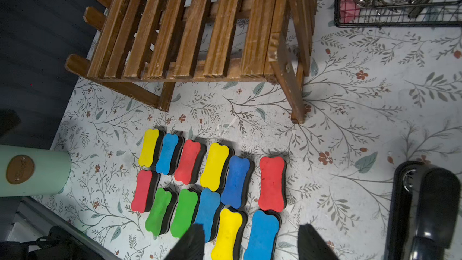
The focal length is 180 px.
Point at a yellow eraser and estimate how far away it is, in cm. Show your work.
Pixel: (227, 239)
Edges: (217, 235), (241, 240)
Size in the image = √((241 − 217)² + (240 − 235)²) = 25 px
Real size ≈ 3.7 cm
Depth = focal length × real size ÷ size in the image = 180 × 3.7 ÷ 25 = 26.6 cm
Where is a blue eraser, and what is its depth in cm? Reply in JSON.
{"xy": [262, 241], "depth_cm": 25.2}
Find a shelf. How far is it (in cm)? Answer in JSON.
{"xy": [197, 25], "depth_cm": 20.3}
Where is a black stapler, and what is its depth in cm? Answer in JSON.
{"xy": [423, 223], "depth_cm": 16.8}
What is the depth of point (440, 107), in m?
0.232
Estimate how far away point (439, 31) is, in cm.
25.2
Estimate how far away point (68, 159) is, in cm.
48.7
